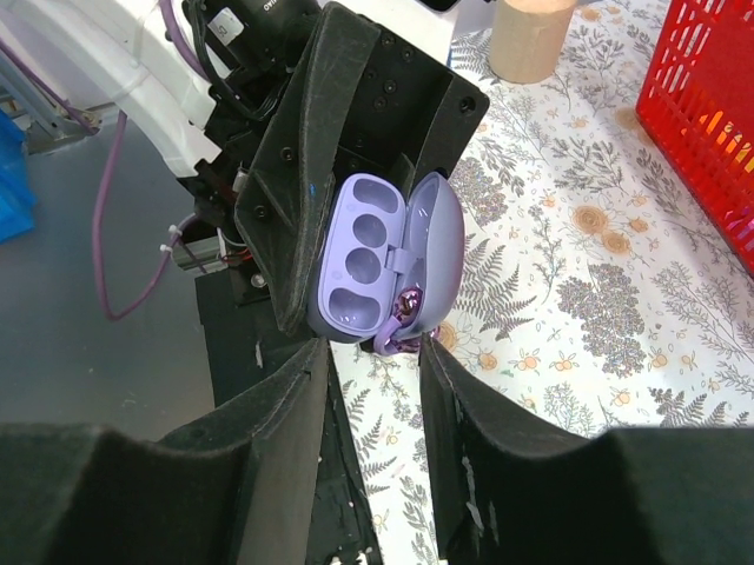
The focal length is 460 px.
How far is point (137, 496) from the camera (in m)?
0.040
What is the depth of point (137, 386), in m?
0.502
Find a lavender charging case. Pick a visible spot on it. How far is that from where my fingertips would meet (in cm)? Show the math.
Where the fingertips would meet: pixel (373, 347), depth ≈ 14.9 cm
Lavender charging case: pixel (385, 247), depth ≈ 16.7 cm
Forward = object depth - fingertip depth = 16.7 - 14.9 = 1.8 cm
Right of the fingertips ≈ 0.4 cm
Down from the fingertips ≈ -3.3 cm
Total distance = √(forward² + right² + down²) = √(1.8² + 0.4² + (-3.3)²) = 3.8 cm
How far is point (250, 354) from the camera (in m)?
0.508
